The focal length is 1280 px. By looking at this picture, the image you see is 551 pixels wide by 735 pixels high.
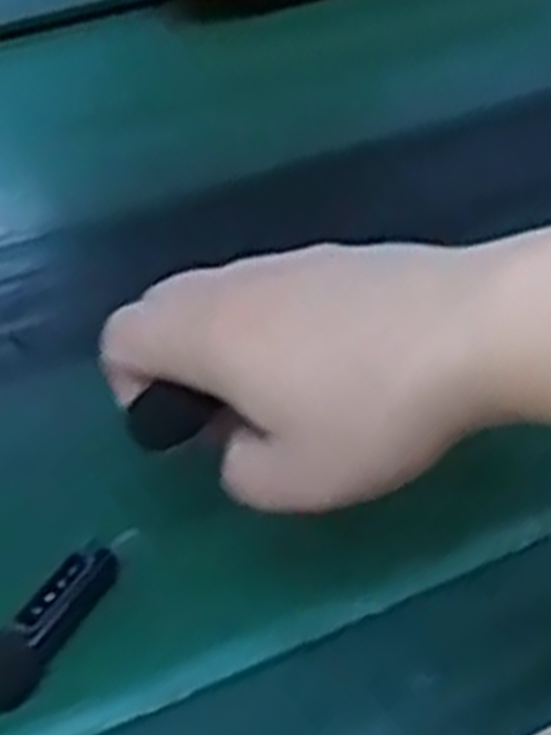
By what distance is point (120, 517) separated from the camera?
1.494ft

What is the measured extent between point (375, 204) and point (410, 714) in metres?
0.329

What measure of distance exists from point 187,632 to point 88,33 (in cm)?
37.3

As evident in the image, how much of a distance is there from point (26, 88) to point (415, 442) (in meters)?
0.386

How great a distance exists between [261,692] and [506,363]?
0.146m

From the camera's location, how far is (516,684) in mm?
383

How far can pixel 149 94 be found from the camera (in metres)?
0.682

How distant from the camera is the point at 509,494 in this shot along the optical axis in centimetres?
42.5

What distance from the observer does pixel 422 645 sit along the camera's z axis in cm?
40.2

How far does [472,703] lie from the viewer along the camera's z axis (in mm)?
382

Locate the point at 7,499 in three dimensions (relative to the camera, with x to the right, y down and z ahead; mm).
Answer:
(-95, 48, 467)

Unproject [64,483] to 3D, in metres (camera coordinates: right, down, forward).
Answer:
(-0.076, 0.042, 0.471)

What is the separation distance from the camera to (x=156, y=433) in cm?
38.3

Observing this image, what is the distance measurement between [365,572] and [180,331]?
114 millimetres

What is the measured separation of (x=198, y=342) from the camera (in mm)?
359

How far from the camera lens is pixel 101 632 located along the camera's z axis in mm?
422

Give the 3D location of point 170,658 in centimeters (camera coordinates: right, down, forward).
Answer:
(-3.3, 9.4, 41.2)
